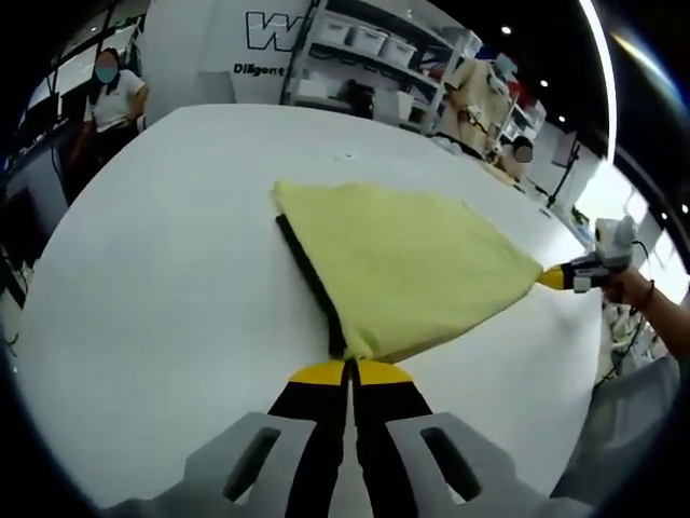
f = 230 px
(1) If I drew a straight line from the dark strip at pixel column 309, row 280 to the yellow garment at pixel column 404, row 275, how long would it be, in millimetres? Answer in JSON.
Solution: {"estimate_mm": 79}
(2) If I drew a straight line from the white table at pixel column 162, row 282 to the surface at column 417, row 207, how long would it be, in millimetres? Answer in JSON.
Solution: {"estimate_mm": 309}
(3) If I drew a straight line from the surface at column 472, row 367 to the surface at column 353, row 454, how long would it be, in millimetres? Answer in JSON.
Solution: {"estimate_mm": 117}
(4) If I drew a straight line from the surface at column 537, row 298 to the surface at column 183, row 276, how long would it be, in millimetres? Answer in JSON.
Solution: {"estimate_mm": 431}
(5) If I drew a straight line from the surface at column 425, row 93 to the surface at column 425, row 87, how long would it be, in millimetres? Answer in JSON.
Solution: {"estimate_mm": 86}
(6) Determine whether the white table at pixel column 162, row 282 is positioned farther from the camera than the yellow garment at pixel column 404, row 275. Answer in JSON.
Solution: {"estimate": false}
